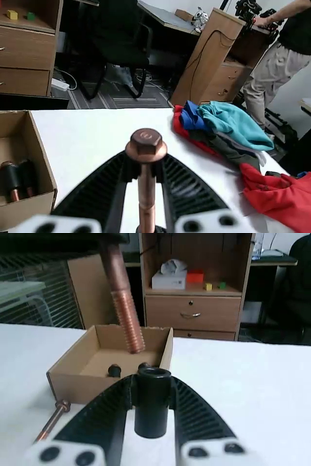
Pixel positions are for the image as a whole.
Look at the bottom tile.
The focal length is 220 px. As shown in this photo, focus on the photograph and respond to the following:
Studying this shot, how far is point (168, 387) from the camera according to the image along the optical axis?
0.405ft

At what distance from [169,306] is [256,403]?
0.925 metres

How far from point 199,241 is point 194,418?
1.318m

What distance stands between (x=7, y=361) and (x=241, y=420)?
41.4 centimetres

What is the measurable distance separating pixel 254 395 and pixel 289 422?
2.16 inches

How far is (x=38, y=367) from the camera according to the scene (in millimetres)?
387

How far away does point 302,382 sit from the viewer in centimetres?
33.0

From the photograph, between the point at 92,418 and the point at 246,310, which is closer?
the point at 92,418

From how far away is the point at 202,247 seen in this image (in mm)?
1241

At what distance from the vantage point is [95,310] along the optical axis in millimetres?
1269

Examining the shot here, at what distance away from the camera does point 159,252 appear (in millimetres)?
1300

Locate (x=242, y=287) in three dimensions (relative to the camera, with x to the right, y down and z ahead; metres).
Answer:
(0.406, -0.305, 1.076)

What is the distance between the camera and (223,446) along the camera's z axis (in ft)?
0.245

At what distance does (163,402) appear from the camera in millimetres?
124

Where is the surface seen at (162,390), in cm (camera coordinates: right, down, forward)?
(0.1, 2.3, 12.1)

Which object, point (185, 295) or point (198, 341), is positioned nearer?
point (198, 341)

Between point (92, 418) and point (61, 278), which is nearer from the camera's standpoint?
point (92, 418)
